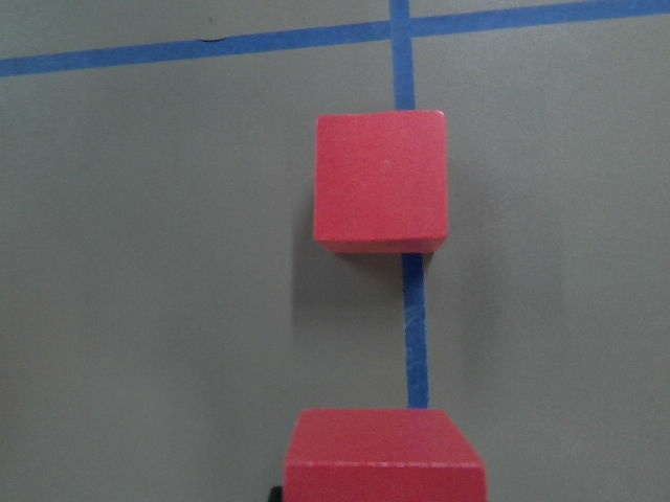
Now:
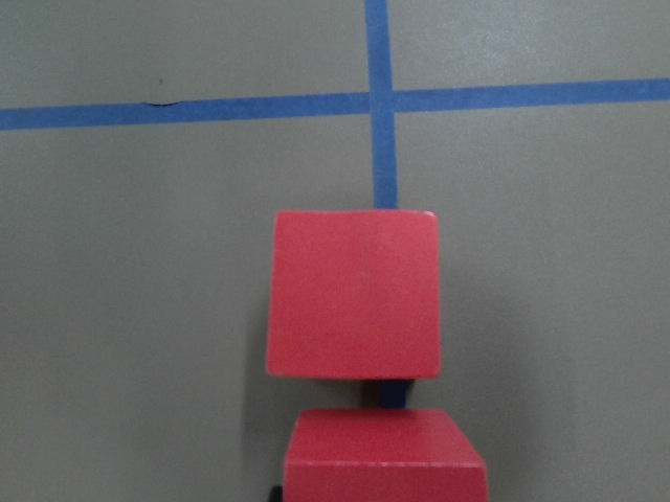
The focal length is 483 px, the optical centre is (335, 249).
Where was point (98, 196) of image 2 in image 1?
[166, 120]
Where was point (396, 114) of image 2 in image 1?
[413, 39]
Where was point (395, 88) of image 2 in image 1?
[412, 15]
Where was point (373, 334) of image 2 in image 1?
[395, 206]
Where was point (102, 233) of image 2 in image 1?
[171, 151]
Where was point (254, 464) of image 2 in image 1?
[303, 328]
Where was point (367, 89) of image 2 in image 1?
[388, 17]
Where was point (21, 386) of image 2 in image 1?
[116, 274]
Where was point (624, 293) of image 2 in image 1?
[608, 184]
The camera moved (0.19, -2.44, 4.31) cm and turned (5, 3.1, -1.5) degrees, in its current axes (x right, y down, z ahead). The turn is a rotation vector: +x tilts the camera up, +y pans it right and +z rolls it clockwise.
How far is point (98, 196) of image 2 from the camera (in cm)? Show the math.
Match in image 1: (166, 120)
Lens distortion: small
Corrected for the turn = (166, 120) rotated by (-5, -3.1, 1.5) degrees = (143, 157)
Shift in x = 143 - 98 = 45 px
Pixels from centre = 143 - 335 = -192 px
Depth = (focal length * move right - pixels from centre * move ahead) / shift = (483 * 0.19 - (-192) * 4.31) / 45 = (91.77 - (-827.52)) / 45 = 919.29 / 45 = 20.4 cm
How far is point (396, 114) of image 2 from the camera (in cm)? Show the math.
Match in image 1: (413, 39)
Lens distortion: small
Corrected for the turn = (413, 39) rotated by (-5, -3.1, 1.5) degrees = (389, 90)
Shift in y = 90 - 114 = -24 px
Pixels from centre = 90 - 249 = -159 px
Depth = (focal length * move down - pixels from centre * move ahead) / shift = (483 * (-2.44) - (-159) * 4.31) / (-24) = (-1178.52 - (-685.29)) / (-24) = -493.23 / (-24) = 20.6 cm
